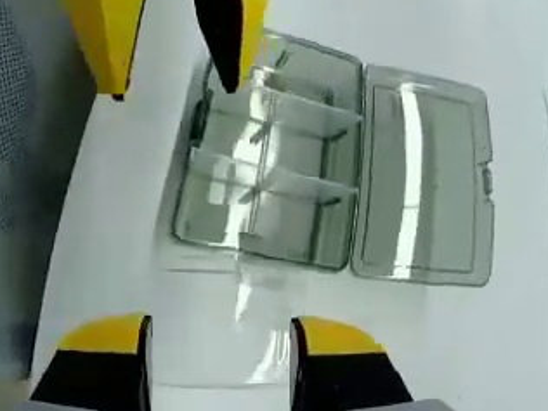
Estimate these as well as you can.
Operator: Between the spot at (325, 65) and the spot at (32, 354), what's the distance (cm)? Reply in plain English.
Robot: Looks like 32.1 centimeters.
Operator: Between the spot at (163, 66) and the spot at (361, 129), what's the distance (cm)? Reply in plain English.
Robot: Looks like 16.2 centimeters.
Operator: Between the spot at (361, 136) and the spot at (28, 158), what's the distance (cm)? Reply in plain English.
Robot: Looks like 24.4 centimeters.
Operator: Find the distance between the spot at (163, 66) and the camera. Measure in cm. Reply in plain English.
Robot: It's 26.9 centimeters away.
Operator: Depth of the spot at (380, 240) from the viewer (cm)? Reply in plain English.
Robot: 25.8 centimeters.
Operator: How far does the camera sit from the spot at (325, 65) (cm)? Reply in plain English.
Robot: Approximately 27.8 centimeters.
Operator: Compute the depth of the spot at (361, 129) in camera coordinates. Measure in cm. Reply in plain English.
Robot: Looks like 25.7 centimeters.
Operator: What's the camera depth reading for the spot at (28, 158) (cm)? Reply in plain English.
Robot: It's 22.0 centimeters away.
